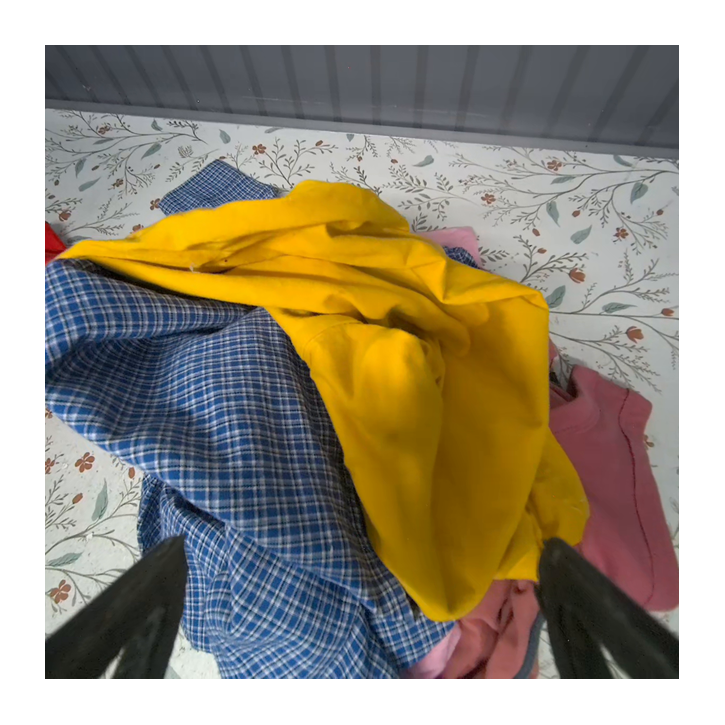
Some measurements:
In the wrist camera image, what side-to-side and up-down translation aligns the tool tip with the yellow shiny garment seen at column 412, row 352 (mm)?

right by 23 millimeters, then up by 17 millimeters

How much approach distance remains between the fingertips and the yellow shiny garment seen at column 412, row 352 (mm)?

about 80 millimeters

